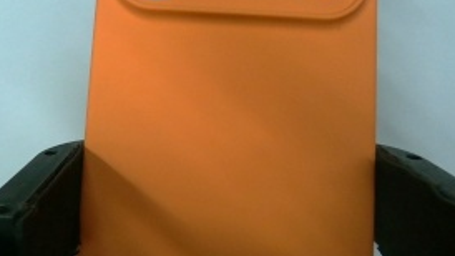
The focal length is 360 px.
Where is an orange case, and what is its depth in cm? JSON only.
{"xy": [229, 155], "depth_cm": 8.1}
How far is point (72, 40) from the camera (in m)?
0.151
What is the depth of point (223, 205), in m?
0.080
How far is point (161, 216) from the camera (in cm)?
8.0
